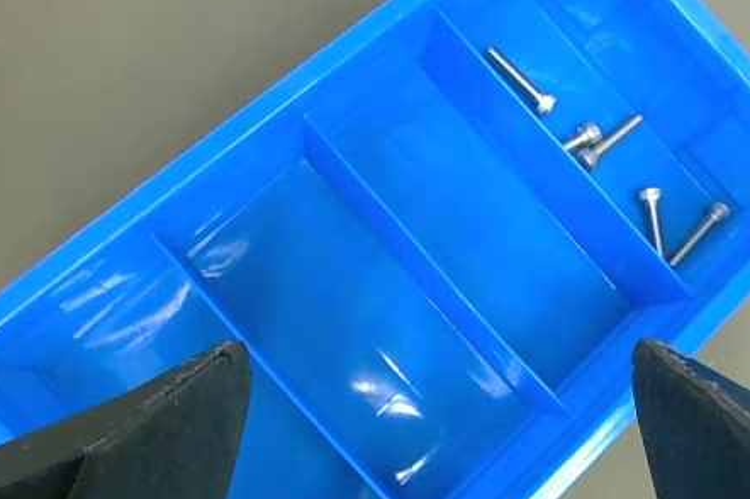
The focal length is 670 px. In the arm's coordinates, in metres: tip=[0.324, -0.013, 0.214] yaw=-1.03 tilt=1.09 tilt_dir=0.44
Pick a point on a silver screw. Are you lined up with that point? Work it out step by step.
Silver screw: at (545, 100)
Where the gripper would land, going straight down: (373, 386)
Gap right in the picture ≈ 0.090 m
Gap up in the picture ≈ 0.154 m
Picture right, in the arm's axes = (cos(yaw), sin(yaw)) = (cos(-1.03), sin(-1.03)) = (0.515, -0.857)
Picture up, in the arm's axes = (-sin(yaw), cos(yaw)) = (0.857, 0.515)
Move = gap right · picture right + gap up · picture up = 0.090 · (0.515, -0.857) + 0.154 · (0.857, 0.515) = (0.178, 0.002) m
New position = tip + move = (0.324, -0.013) + (0.178, 0.002) = (0.502, -0.011) m
Distance to move = √(0.178² + 0.002²) = 0.178 m
Lined up (within 0.02 m)? 0.178 ≥ 0.02, so no
